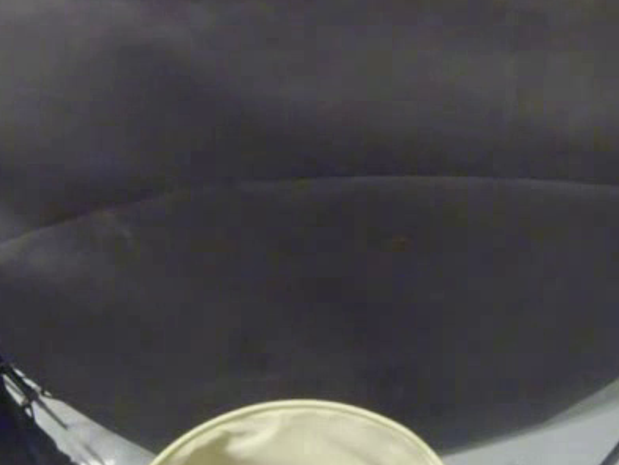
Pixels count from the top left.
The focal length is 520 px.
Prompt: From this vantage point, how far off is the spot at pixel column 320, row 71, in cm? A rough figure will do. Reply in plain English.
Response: The estimated depth of the spot at pixel column 320, row 71 from the camera is 51 centimetres.

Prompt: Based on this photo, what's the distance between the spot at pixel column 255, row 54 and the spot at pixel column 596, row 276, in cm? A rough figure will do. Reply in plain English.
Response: The Euclidean distance from the spot at pixel column 255, row 54 to the spot at pixel column 596, row 276 measures 57 centimetres.

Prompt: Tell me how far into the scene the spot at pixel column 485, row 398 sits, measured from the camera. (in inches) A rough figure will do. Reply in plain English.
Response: Seen from the camera, the spot at pixel column 485, row 398 lies at a depth of 33 inches.

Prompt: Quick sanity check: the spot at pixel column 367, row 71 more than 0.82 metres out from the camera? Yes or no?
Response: No.

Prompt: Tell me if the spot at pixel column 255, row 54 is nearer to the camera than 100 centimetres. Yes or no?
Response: Yes.

